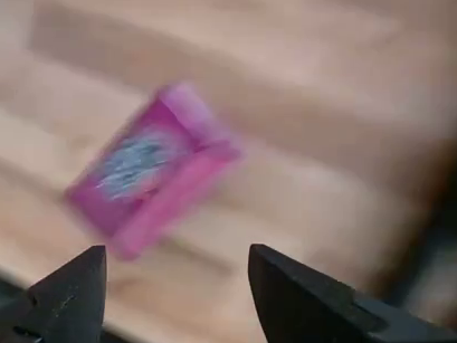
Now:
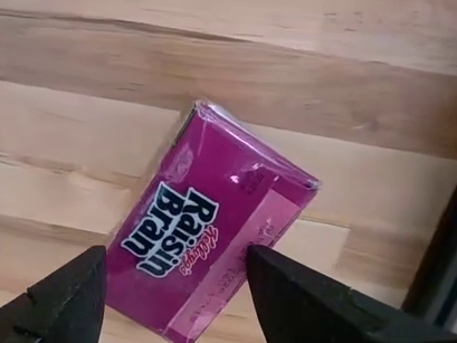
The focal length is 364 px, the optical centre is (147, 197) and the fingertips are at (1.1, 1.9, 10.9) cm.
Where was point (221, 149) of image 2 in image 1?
[173, 119]
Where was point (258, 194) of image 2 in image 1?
[191, 155]
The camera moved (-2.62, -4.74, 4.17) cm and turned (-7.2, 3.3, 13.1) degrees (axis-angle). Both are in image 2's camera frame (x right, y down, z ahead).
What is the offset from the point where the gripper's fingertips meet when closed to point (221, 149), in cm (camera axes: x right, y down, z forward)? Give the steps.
Match in image 1: (173, 119)
Lens distortion: small
With the camera's turn undone = (173, 119) rotated by (7.2, -3.3, -13.1) degrees = (128, 68)
Disparity in x = 128 - 221 = -93 px
Pixels from centre = 128 - 147 = -19 px
Depth = (focal length × move right - pixels from centre × move ahead) / disparity = (364 × (-2.62) - (-19) × 4.17) / (-93) = (-953.68 - (-79.23)) / (-93) = -874.45 / (-93) = 9.4 cm
Right of the camera = (x - centre x) × depth / focal length = (221 - 147) × 9.4 / 364 = 1.9 cm
Down from the camera = (y - centre y) × depth / focal length = (149 - 197) × 9.4 / 364 = -1.2 cm
Offset = (right, down, depth) - fingertips = (1.9, -1.2, 9.4) - (1.1, 1.9, 10.9) = (0.8, -3.1, -1.5) cm
Is that point where the fingertips would close? no
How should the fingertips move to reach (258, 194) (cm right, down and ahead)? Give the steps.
Match in image 1: (191, 155)
Lens distortion: small
With the camera's turn undone = (191, 155) rotated by (7.2, -3.3, -13.1) degrees = (155, 102)
Disparity in x = 155 - 258 = -103 px
Pixels from centre = 155 - 147 = 8 px
Depth = (focal length × move right - pixels from centre × move ahead) / disparity = (364 × (-2.62) - 8 × 4.17) / (-103) = (-953.68 - 33.36) / (-103) = -987.04 / (-103) = 9.6 cm
Right of the camera = (x - centre x) × depth / focal length = (258 - 147) × 9.6 / 364 = 2.9 cm
Down from the camera = (y - centre y) × depth / focal length = (194 - 197) × 9.6 / 364 = -0.1 cm
Offset = (right, down, depth) - fingertips = (2.9, -0.1, 9.6) - (1.1, 1.9, 10.9) = (1.8, -2.0, -1.3) cm
Is that point where the fingertips would close? no
